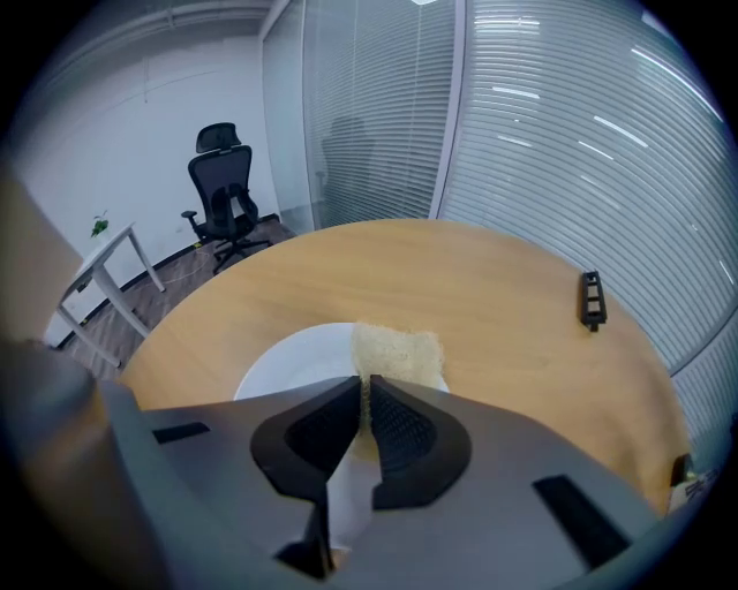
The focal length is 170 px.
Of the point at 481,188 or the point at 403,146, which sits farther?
the point at 403,146

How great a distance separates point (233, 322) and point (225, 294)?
59 mm

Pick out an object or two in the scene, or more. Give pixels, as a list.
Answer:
- sponge (397, 355)

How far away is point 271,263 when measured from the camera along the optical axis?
242mm

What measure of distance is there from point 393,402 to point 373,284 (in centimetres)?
15.2

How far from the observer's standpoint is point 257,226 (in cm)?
214.5

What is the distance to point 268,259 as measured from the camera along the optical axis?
250 mm

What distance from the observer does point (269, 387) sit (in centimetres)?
11.6

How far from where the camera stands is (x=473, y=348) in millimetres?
149

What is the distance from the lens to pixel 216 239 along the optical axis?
1.12 meters

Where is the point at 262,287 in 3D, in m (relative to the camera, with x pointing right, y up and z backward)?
(-0.138, 0.007, -0.203)

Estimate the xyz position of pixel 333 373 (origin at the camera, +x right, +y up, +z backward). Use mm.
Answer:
(-28, -64, -128)

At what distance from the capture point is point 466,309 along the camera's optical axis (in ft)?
0.61

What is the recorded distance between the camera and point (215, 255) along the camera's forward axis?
1.50 m

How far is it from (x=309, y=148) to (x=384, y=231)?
1.22 metres

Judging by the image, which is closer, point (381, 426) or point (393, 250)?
point (381, 426)

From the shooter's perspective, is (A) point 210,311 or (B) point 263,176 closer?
(A) point 210,311

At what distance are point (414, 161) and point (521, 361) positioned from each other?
71.7 centimetres
